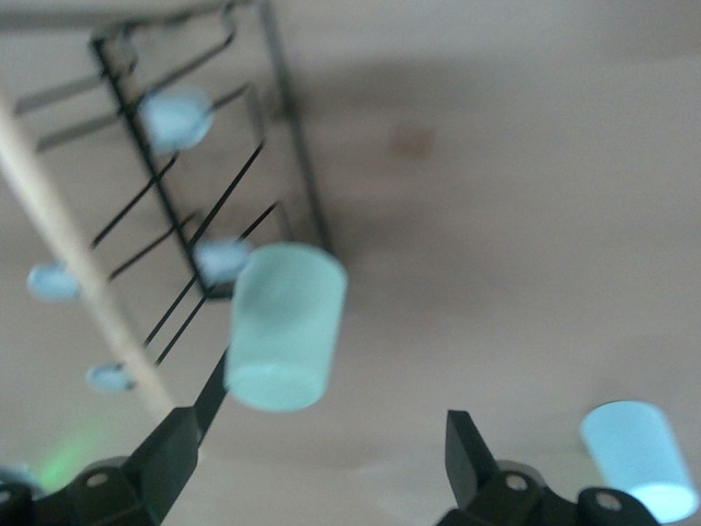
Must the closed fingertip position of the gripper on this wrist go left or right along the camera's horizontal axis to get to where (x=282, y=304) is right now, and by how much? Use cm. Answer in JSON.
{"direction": "left", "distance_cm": 3.3}

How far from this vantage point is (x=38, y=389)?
1.727 ft

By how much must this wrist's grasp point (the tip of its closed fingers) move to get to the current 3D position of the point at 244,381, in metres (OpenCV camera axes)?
(-0.053, 0.009, 0.085)

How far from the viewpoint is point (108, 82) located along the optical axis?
31.5 centimetres

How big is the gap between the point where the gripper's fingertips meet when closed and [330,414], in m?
0.335

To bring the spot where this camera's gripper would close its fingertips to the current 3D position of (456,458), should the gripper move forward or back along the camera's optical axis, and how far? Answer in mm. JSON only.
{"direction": "back", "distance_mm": 33}

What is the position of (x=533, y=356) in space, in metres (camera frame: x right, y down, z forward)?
(0.171, 0.087, 0.400)

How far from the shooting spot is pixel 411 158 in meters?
0.319

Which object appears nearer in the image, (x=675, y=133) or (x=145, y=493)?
(x=145, y=493)

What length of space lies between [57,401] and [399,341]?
0.449 meters

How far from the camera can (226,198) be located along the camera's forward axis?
1.170 feet

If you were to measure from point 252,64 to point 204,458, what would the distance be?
49.1cm

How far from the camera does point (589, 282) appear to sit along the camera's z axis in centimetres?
35.2

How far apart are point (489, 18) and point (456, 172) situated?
10.3 cm

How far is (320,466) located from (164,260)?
1.058 ft

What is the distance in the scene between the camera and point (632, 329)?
370mm

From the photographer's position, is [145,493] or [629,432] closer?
[145,493]

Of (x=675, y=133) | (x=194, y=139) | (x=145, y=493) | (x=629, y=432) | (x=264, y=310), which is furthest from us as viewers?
(x=629, y=432)

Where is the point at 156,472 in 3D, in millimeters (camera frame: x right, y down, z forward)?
(-56, 59, 119)

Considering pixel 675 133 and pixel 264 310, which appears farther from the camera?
pixel 675 133

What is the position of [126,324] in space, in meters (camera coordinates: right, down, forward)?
(-0.115, 0.030, 0.213)

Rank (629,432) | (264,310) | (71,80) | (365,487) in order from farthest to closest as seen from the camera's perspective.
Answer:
(365,487) → (629,432) → (71,80) → (264,310)

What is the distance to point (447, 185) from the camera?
1.070ft

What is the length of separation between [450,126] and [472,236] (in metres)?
0.091

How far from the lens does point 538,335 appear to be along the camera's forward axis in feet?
1.270

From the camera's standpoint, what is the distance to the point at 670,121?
0.283m

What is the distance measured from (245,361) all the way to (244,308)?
33mm
